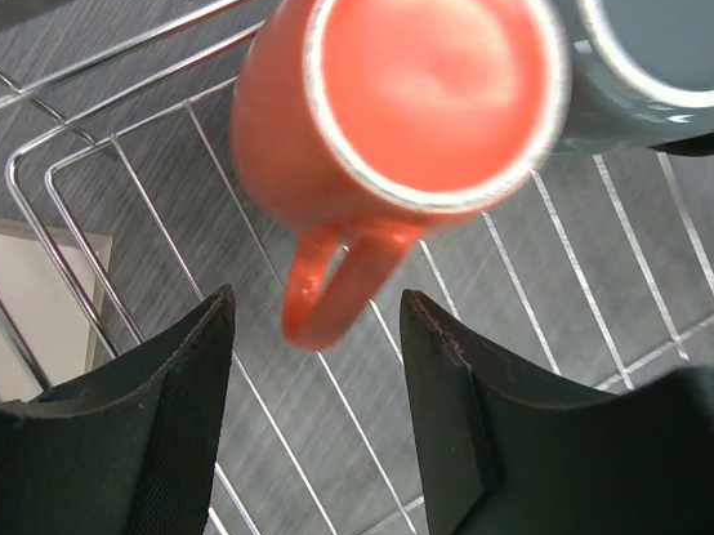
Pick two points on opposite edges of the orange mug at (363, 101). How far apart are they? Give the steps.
Actual size ≈ 6.0 cm
Opposite edges: (281, 5), (464, 220)
Apparent size = √((464 - 281)² + (220 - 5)²) = 282 px
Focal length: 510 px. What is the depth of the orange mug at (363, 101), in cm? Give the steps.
Distance = focal length · actual size / apparent size = 510 · 6.0 / 282 = 10.9 cm
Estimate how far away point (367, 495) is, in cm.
24.4
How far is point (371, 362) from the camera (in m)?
0.239
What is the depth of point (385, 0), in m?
0.098
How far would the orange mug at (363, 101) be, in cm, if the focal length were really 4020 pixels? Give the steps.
Distance = focal length · actual size / apparent size = 4020 · 6.0 / 282 = 85.5 cm
